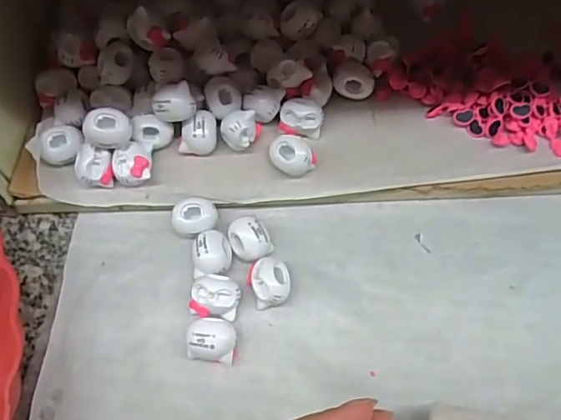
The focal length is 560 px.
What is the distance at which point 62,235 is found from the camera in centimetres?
33.0

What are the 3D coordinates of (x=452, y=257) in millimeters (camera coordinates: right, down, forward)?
(97, 27, 313)

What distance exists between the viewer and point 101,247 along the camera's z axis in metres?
0.323

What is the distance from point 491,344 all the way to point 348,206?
0.359 ft

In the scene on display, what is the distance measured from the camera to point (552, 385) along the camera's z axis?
0.278 metres

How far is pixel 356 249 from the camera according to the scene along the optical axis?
31.7 cm

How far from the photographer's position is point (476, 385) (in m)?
0.277

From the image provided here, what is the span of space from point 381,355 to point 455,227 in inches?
3.52

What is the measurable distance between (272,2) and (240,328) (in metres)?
0.218

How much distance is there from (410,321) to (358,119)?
0.421ft

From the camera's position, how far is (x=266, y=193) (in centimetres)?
32.2

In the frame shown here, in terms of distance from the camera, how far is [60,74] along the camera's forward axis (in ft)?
1.136

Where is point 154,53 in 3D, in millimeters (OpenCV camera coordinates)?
(-76, -94, 335)

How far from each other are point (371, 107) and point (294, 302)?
0.134 meters

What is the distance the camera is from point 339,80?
343mm

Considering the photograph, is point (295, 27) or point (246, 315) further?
point (295, 27)

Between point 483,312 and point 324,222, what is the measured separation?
10.0 cm

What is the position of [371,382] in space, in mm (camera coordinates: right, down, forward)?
(46, 87, 281)

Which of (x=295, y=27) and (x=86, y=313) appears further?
(x=295, y=27)

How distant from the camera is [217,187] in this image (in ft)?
1.057

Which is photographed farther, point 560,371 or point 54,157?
point 54,157
